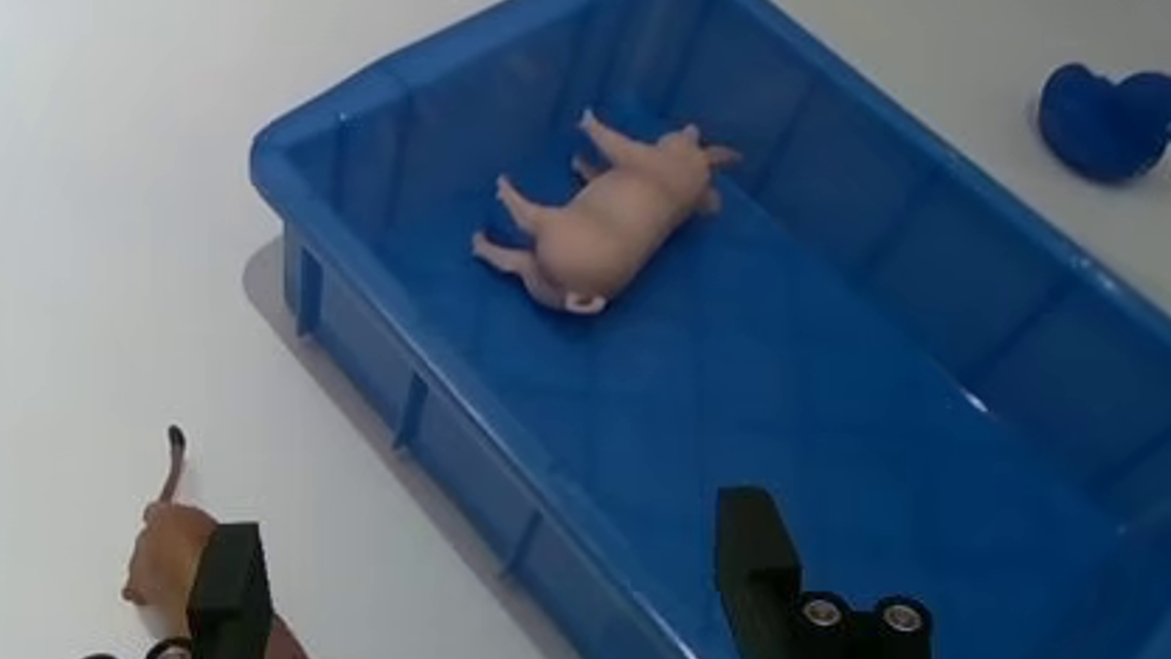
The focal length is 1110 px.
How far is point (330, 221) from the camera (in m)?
0.28
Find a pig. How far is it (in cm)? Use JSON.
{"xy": [592, 243], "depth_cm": 33.4}
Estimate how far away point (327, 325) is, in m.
0.32
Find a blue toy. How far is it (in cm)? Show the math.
Location: (1104, 128)
Edges: (1107, 182), (1118, 81)
Size in the image = sqrt((1118 - 1107)^2 + (182 - 81)^2) = 102 px
Real size: about 3.9 cm
Depth = focal length * real size / size in the image = 1110 * 3.9 / 102 = 42.4 cm
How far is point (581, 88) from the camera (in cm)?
38.3
